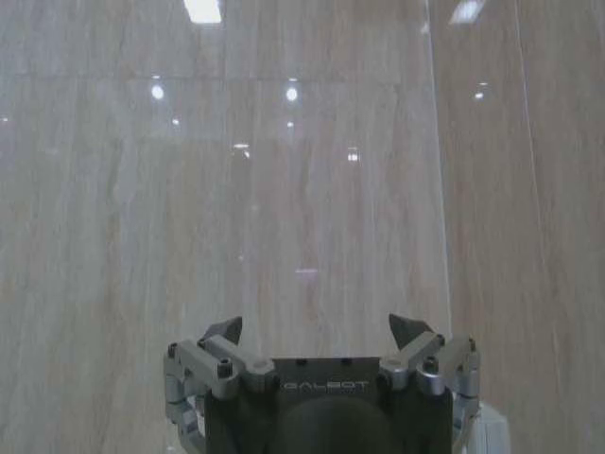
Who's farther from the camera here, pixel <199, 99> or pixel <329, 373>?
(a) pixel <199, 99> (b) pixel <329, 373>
(a) pixel <199, 99>
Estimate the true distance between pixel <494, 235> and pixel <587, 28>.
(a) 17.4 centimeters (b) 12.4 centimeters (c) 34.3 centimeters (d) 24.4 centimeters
(d) 24.4 centimeters
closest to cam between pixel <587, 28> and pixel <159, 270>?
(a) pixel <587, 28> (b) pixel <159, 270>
(a) pixel <587, 28>
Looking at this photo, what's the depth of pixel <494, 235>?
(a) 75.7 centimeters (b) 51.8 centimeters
(b) 51.8 centimeters
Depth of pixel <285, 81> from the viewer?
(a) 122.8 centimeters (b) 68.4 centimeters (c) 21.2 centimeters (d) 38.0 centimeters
(b) 68.4 centimeters
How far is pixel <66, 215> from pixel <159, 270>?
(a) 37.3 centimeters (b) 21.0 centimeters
(b) 21.0 centimeters
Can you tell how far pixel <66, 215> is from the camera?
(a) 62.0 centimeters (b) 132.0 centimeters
(a) 62.0 centimeters
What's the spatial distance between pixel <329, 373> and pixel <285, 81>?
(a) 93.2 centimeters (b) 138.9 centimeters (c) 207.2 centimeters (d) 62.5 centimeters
(d) 62.5 centimeters
